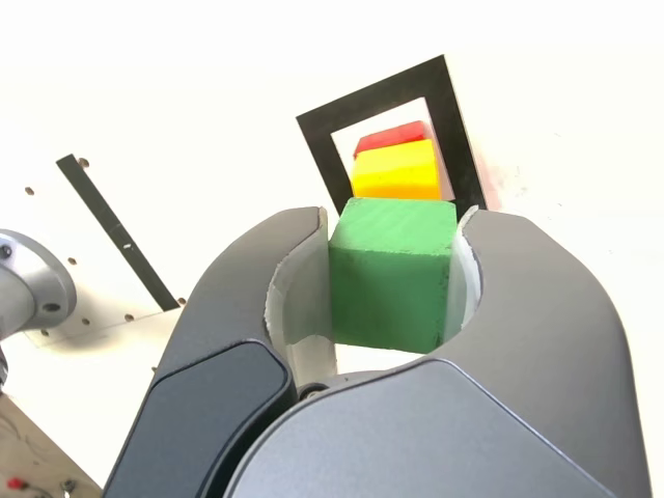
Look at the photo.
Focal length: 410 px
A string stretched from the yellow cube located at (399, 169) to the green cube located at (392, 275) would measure 8 cm.
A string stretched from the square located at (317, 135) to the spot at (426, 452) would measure 24 cm.
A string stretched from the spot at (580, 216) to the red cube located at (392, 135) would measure 13 cm.
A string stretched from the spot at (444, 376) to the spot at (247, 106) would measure 24 cm.
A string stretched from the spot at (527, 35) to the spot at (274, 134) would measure 16 cm.
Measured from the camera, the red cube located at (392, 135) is 25 cm away.
